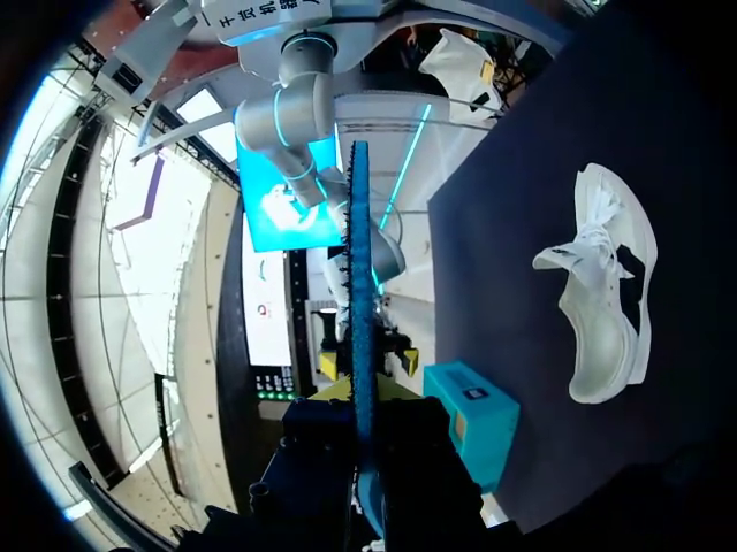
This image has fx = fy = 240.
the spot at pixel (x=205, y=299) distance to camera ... 15 ft.
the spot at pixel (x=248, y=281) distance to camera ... 20 ft.
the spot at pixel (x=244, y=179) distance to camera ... 4 ft.
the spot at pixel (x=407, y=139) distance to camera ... 12 ft.
